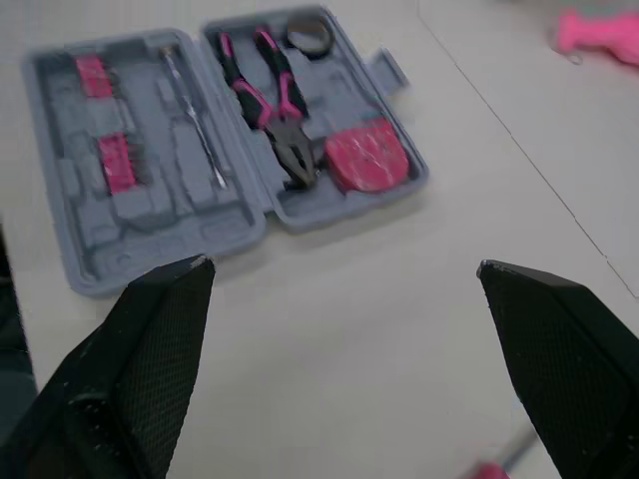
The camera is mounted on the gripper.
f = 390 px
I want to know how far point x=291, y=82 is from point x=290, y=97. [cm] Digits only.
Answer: 1.7
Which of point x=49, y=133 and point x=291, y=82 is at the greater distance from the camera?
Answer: point x=291, y=82
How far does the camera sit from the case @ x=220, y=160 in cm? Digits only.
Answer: 26.6
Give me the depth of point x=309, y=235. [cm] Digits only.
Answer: 27.4
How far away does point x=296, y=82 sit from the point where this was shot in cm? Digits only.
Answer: 30.4
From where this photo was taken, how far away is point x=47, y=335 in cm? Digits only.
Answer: 22.5
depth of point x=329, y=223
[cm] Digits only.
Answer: 28.1
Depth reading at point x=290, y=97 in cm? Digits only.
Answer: 29.5
